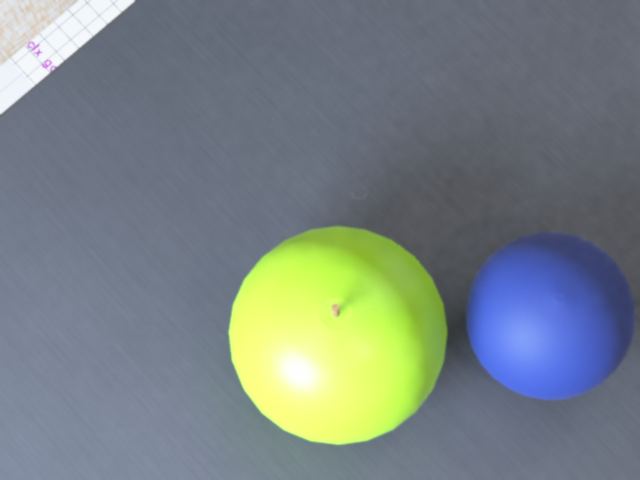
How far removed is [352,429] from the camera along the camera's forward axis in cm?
48.6

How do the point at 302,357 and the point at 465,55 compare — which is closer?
the point at 302,357

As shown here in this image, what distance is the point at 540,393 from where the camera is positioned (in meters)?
0.499

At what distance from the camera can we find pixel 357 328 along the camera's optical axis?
47.4cm

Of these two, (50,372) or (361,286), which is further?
(50,372)

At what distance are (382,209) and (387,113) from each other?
37 millimetres

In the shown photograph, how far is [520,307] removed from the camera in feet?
1.595

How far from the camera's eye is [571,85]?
0.561 meters

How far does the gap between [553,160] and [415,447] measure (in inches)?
4.61

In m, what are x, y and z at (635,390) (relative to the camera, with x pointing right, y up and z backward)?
(0.111, -0.053, -0.532)

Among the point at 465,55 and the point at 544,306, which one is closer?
the point at 544,306

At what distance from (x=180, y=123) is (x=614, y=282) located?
0.173 m

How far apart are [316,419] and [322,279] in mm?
45

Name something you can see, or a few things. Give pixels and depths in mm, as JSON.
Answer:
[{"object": "ball", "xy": [550, 315], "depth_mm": 483}]

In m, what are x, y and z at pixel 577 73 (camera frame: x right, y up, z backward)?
(0.096, 0.062, -0.562)

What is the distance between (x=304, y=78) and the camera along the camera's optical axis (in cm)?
56.6

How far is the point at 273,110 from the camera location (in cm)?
56.3

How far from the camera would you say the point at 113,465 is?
53.2 cm
